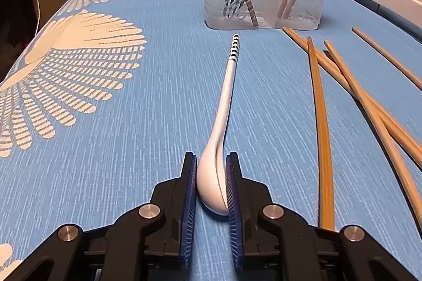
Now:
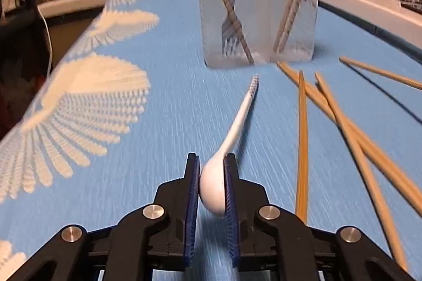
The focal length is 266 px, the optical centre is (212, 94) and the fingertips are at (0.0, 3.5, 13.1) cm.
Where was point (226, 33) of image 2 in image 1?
out of view
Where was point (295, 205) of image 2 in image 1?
[318, 176]
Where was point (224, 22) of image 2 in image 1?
out of view
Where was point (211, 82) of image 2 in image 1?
[214, 43]
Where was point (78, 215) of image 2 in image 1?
[60, 183]
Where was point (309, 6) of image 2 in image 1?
out of view
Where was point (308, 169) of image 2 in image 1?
[329, 138]
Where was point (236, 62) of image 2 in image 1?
[239, 24]
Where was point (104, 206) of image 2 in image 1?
[91, 172]
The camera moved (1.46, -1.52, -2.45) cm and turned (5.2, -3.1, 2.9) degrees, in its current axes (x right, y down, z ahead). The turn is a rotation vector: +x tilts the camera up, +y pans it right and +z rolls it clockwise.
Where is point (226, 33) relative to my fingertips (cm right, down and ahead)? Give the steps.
Same point in image 1: out of view, so can't triangulate
Estimated depth ≈ 29.7 cm
Right of the camera ≈ 1.6 cm
Down from the camera ≈ -7.0 cm
From the fingertips = (right, down, depth) - fingertips = (1.6, -7.0, 29.7) - (0.0, 3.5, 13.1) = (1.6, -10.5, 16.6) cm
Between the fingers? no
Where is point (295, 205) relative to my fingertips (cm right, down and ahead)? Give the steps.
Same point in image 1: (318, 176)
Lens distortion: large, but it has little effect on this depth
Without the rotation = (318, 176) rotated by (-5.2, 3.1, -2.9) degrees = (344, 199)
Parallax in x = 344 - 295 = 49 px
Pixels from centre = 344 - 212 = 132 px
Depth = (focal length * move right - pixels from centre * move ahead) / parallax = (266 * 1.46 - 132 * (-2.45)) / 49 = (388.36 - (-323.4)) / 49 = 711.76 / 49 = 14.5 cm
Right of the camera ≈ 5.0 cm
Down from the camera ≈ 6.7 cm
From the fingertips = (right, down, depth) - fingertips = (5.0, 6.7, 14.5) - (0.0, 3.5, 13.1) = (5.0, 3.2, 1.4) cm
Between the fingers? no
